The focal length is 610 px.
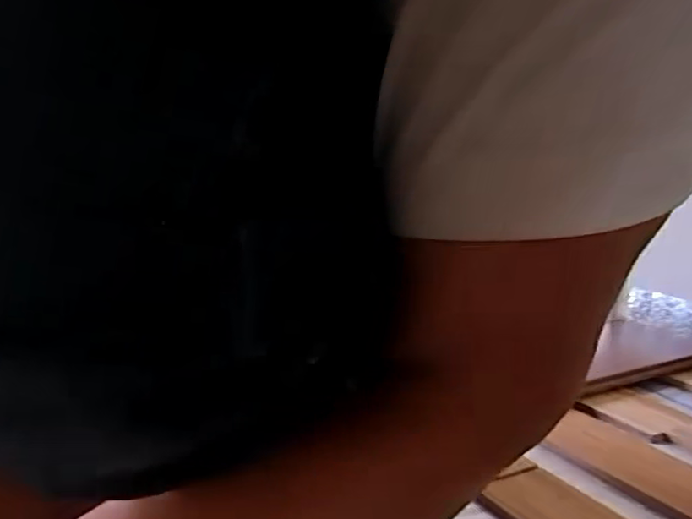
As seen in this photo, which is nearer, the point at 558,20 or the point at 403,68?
the point at 558,20

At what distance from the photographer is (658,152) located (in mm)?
195

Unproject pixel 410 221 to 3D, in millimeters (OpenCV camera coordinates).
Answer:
(19, -12, 198)

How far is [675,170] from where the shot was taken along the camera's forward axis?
20.6 cm

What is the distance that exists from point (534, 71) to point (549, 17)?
0.044 ft

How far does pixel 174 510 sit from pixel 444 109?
0.558ft

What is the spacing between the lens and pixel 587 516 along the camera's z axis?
50.8 cm

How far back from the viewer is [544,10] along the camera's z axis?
0.553 feet

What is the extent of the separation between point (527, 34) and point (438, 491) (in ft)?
0.483

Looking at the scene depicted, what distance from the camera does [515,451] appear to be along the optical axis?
0.222 m

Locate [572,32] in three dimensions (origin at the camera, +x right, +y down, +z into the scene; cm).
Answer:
(5.7, -5.9, 17.1)

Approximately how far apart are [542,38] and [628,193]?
5.3 cm

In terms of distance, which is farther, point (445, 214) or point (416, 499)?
point (416, 499)

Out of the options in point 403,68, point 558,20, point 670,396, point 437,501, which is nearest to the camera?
point 558,20

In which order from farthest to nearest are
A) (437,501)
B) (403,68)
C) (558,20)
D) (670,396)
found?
(670,396) → (437,501) → (403,68) → (558,20)

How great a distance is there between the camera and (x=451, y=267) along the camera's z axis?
197 millimetres

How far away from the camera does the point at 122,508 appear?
233 millimetres

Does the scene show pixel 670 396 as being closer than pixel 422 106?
No

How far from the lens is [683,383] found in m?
0.808

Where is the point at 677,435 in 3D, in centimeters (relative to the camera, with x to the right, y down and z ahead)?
(32.1, 17.6, 66.9)

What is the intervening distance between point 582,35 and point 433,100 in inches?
1.56

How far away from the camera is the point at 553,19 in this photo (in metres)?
0.169
